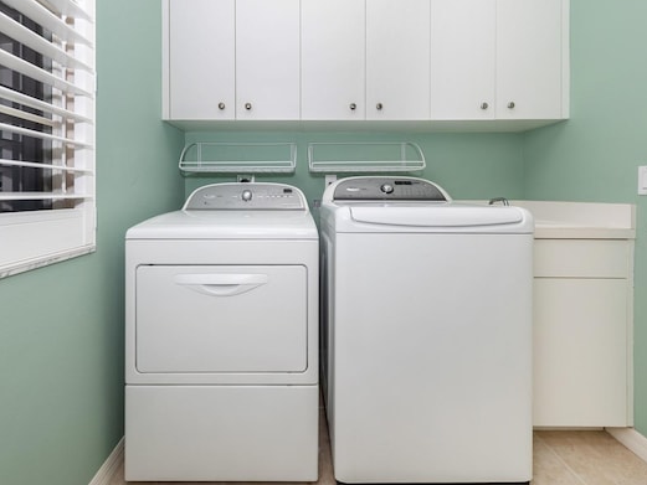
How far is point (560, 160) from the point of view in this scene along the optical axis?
7.06 feet

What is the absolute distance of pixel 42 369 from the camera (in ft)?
3.48

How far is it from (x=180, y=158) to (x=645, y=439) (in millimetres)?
2465

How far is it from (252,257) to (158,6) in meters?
1.37

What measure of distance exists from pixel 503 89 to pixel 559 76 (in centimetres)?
27

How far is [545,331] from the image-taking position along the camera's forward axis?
1.76 metres

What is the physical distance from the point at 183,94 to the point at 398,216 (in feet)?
4.19

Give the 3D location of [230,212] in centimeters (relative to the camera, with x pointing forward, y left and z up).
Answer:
(200, 46, 15)

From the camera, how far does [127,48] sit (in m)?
1.51

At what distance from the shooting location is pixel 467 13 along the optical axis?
204cm

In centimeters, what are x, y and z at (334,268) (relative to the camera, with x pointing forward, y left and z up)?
(142, -4, -9)

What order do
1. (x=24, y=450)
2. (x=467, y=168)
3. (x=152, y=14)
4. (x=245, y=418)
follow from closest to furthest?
(x=24, y=450) < (x=245, y=418) < (x=152, y=14) < (x=467, y=168)

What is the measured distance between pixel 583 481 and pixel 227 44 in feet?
7.66

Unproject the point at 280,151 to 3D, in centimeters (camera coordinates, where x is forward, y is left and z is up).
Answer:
(238, 26, 53)

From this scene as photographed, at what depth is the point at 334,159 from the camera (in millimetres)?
2418

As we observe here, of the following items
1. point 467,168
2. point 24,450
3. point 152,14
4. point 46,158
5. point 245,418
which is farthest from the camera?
point 467,168

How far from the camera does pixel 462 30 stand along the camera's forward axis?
6.70ft

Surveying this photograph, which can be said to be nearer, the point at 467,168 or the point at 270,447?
the point at 270,447

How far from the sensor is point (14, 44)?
1.06 meters

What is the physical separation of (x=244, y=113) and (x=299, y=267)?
1.00 meters

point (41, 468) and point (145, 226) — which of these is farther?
point (145, 226)

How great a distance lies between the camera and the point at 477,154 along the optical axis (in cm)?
248

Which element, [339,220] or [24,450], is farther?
[339,220]
